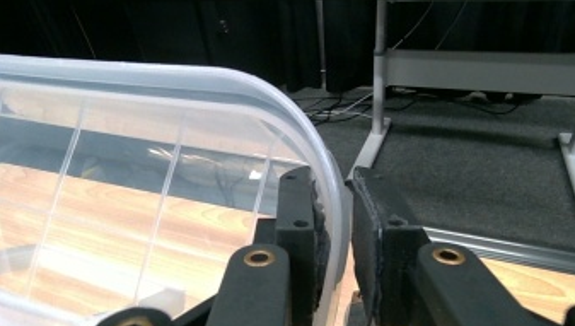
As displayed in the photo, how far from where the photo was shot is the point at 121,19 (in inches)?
54.46

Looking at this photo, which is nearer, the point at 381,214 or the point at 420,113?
the point at 381,214

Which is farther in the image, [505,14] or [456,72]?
[505,14]

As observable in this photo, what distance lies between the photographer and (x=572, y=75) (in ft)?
4.09

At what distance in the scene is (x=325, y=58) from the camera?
6.410 feet

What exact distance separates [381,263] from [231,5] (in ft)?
5.22

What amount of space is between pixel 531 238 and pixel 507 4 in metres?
1.00

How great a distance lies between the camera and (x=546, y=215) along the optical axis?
1.18 metres

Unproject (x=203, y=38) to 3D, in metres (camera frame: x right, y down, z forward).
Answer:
(-0.306, -0.458, 1.389)

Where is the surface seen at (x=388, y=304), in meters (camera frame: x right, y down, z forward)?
(0.022, 0.031, 0.080)

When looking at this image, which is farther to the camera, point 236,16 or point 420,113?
point 420,113

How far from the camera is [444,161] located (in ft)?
4.81

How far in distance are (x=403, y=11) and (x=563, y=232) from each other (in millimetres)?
1044

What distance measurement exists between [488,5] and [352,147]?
826 mm

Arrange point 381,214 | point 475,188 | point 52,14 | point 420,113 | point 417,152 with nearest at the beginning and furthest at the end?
point 381,214, point 52,14, point 475,188, point 417,152, point 420,113

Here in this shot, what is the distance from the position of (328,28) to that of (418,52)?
1.881 ft

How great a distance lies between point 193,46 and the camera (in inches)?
56.20

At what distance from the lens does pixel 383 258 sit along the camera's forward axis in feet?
0.26

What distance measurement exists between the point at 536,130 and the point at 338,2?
1052 millimetres

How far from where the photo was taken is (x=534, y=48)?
158.2 cm

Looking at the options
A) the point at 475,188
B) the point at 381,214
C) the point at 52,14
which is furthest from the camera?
the point at 475,188

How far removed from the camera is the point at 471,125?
1.64m

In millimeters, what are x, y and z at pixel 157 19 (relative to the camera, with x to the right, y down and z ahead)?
(-477, -529, 1400)
